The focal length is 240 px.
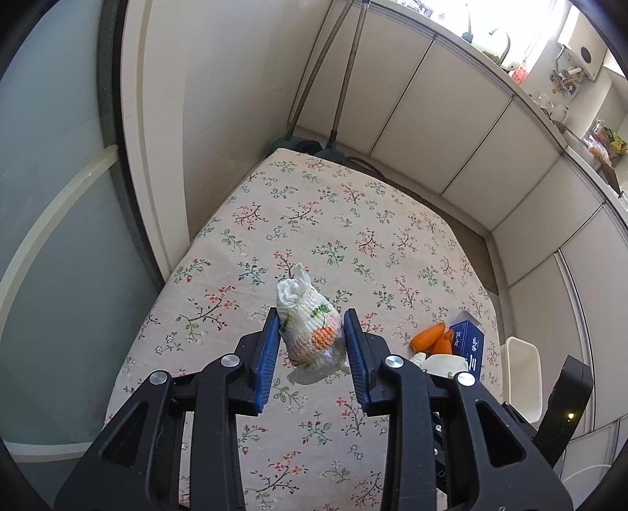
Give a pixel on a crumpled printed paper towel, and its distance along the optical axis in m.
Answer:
(310, 334), 0.106 m

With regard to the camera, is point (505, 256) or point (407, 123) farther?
point (505, 256)

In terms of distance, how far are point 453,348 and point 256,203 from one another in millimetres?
407

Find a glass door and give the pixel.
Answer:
[47, 197]

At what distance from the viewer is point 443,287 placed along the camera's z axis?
42.8 cm

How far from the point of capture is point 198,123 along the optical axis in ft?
1.255

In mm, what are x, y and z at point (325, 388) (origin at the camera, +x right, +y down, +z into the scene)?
(14, 158, 262)

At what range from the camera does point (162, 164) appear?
0.189 metres

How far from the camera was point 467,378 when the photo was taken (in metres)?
0.063

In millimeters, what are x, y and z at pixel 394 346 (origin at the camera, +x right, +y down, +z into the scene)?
(117, 131, 323)

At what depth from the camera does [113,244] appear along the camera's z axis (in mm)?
187

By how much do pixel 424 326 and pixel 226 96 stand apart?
59.9 cm

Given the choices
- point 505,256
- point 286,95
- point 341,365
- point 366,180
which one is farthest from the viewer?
point 505,256

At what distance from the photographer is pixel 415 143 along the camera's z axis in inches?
35.62

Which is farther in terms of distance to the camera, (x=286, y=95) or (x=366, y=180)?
(x=286, y=95)

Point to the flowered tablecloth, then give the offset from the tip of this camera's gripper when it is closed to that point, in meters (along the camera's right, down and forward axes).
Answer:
(314, 236), offset (0.001, -0.068, 0.257)

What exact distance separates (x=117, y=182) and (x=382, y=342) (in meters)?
0.231

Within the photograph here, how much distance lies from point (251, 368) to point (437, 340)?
1.109 ft

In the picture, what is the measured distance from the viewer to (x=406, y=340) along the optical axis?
336 millimetres

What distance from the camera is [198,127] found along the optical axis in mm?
390
